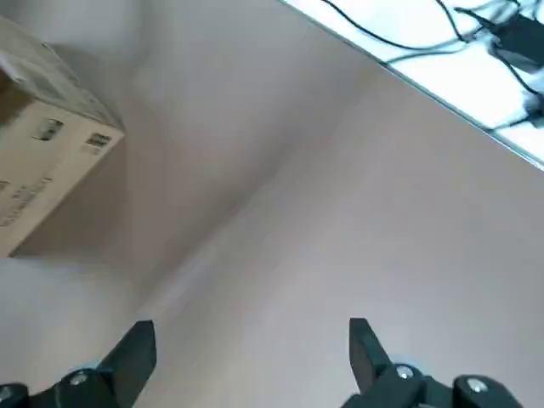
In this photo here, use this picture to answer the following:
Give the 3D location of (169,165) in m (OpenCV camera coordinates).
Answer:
(-0.184, -0.071, 0.583)

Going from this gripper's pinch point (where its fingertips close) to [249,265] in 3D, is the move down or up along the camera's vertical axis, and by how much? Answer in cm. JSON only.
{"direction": "down", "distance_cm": 4.9}

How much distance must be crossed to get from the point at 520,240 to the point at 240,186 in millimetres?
460

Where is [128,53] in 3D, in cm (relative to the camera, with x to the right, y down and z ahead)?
(-26.1, -27.4, 59.1)

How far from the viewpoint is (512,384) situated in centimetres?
52.1

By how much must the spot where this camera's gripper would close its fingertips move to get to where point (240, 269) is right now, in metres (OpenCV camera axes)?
(-0.048, 0.056, 0.412)

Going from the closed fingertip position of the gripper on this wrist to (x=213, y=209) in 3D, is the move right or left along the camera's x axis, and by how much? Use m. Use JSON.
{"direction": "left", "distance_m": 0.095}

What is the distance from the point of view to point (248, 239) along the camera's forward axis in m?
0.57

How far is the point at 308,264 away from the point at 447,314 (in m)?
0.24

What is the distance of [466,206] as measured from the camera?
526 millimetres

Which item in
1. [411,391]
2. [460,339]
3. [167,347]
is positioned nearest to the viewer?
[411,391]

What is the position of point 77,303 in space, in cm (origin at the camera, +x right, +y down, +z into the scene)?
(-36.1, 18.1, 60.4)

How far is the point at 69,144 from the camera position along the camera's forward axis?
1.750 ft

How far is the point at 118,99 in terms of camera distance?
1.949ft

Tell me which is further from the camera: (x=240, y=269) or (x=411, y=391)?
(x=240, y=269)

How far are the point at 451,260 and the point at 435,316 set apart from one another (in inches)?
3.76

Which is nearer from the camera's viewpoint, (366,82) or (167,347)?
(366,82)

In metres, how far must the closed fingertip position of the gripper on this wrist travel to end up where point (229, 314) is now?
0.44

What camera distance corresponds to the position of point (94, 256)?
1.968 ft

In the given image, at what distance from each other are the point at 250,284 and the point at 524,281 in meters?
0.44

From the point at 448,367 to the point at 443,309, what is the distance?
0.311 feet

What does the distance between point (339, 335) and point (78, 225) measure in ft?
1.66

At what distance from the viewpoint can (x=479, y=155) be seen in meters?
0.52

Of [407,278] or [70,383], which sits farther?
[407,278]

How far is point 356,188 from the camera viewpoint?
0.55 meters

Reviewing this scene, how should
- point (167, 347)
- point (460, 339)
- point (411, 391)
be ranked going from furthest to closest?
point (167, 347) > point (460, 339) > point (411, 391)

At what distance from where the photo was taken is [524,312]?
0.52 meters
